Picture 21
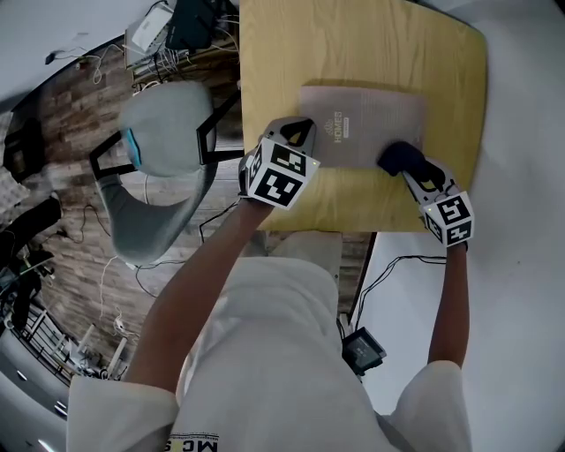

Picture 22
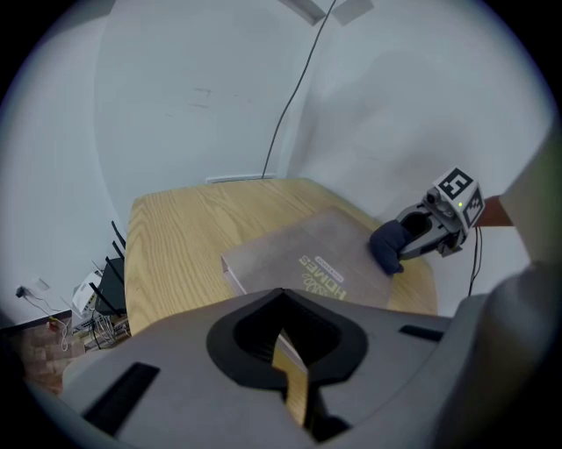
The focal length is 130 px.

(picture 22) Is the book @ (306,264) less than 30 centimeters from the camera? Yes
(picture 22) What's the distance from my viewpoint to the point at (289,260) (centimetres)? 15.1 centimeters
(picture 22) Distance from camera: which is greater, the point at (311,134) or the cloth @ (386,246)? The point at (311,134)
